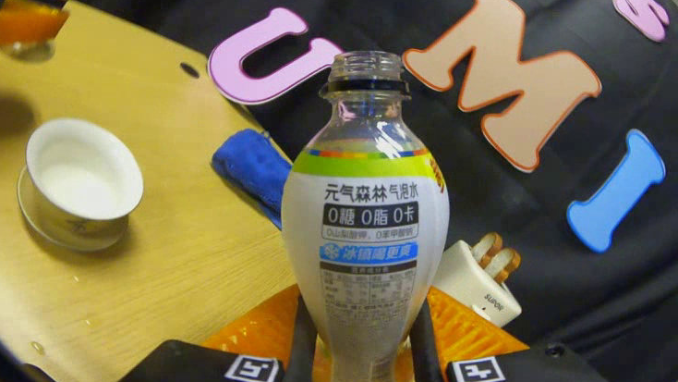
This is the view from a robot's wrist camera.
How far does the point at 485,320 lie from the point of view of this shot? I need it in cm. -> Maybe 10.2 cm.
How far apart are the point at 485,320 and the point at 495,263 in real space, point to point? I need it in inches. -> Looks like 13.2 in.
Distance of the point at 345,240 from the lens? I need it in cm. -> The depth is 8.4 cm.
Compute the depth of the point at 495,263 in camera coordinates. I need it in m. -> 0.385 m, roughly.
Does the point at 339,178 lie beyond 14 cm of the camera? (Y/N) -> N
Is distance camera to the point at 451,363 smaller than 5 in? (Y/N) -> Y
